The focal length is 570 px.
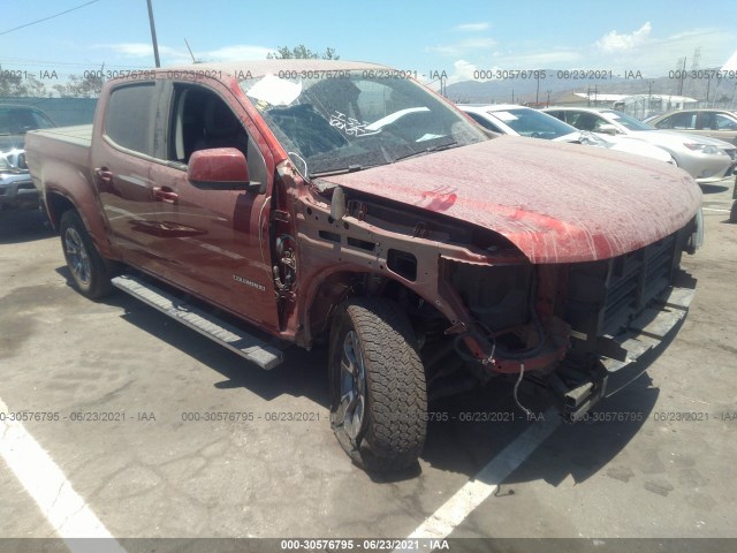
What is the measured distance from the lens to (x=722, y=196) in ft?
33.9

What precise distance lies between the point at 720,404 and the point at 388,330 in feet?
7.32

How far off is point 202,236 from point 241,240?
44cm

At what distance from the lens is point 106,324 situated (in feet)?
16.6

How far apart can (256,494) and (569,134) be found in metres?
7.77

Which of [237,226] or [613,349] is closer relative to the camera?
[613,349]

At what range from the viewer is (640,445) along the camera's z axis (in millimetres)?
3115

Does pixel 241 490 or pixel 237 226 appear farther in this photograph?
pixel 237 226

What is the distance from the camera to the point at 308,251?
3.03 meters

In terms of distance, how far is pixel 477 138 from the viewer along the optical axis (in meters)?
4.02

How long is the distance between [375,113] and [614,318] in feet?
6.34

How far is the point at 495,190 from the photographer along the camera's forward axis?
267 centimetres

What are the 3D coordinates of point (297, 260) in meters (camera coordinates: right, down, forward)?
(-0.39, -0.09, 3.13)

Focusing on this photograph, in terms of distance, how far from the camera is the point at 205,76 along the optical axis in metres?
3.66

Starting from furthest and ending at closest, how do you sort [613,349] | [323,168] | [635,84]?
[635,84] > [323,168] > [613,349]

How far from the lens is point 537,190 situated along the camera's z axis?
268cm

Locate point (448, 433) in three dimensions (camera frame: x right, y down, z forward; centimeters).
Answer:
(46, 90, 326)

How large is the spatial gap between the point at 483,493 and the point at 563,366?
0.74 metres

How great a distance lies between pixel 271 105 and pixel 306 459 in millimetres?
2035

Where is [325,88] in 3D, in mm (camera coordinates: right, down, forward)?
(-279, -1215, 3684)

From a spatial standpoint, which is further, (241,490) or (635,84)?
(635,84)

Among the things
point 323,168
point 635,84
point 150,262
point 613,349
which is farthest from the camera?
point 635,84

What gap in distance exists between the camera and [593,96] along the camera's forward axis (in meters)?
31.3
